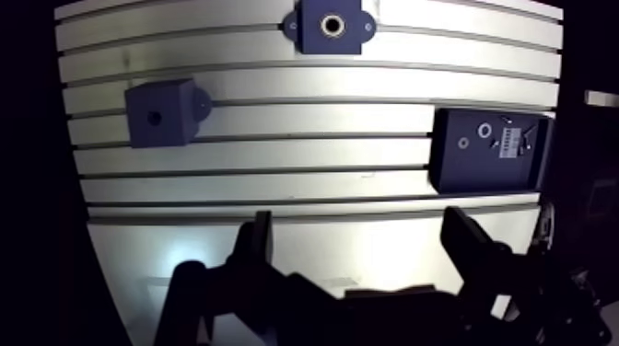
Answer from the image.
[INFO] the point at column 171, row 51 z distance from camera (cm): 43.5
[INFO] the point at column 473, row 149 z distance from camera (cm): 48.9
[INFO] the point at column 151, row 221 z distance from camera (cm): 52.4
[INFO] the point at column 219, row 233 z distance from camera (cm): 52.6
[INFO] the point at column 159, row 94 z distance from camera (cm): 38.7
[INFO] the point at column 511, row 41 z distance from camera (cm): 44.0
